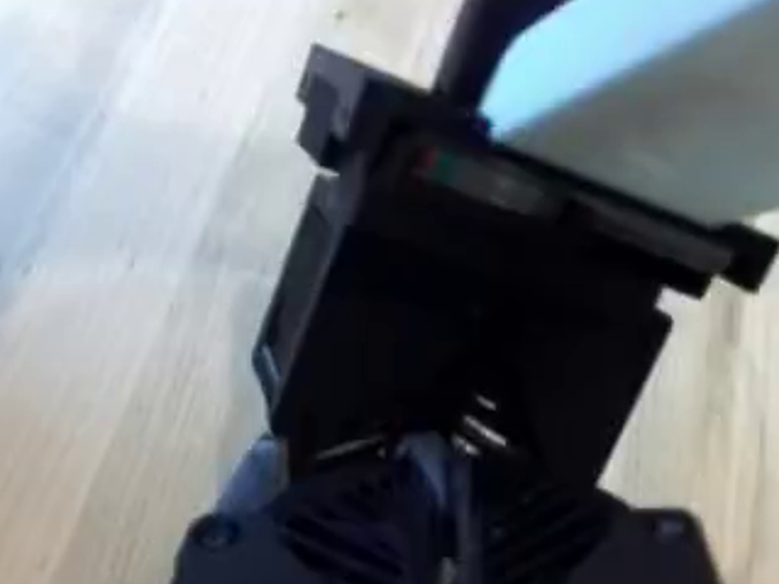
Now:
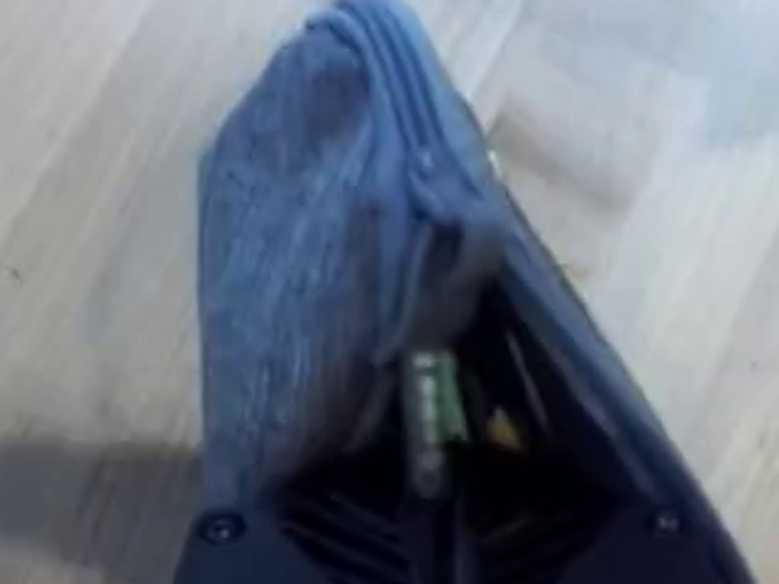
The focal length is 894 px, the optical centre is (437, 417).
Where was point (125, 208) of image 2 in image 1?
out of view
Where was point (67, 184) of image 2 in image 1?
out of view
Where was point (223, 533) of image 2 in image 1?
on the gripper
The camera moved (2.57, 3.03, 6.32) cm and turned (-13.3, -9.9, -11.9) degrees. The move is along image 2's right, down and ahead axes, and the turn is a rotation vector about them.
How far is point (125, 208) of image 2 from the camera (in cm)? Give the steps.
Match in image 1: out of view, so can't triangulate
Depth by eye ≈ 22.9 cm
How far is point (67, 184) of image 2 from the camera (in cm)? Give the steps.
Match in image 1: out of view, so can't triangulate
Depth by eye ≈ 22.7 cm
